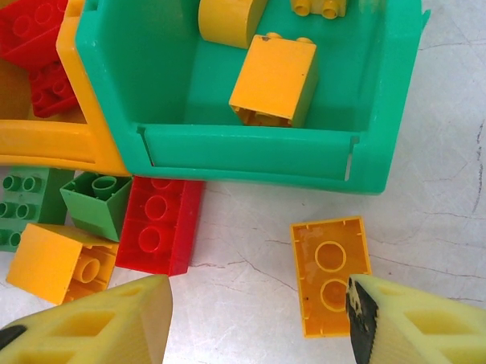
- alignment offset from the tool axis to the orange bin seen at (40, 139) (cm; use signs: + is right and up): -11, +2
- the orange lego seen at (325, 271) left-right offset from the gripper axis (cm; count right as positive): +3
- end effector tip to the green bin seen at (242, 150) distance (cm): 6
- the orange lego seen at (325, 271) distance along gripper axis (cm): 4
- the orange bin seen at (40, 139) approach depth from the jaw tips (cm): 9
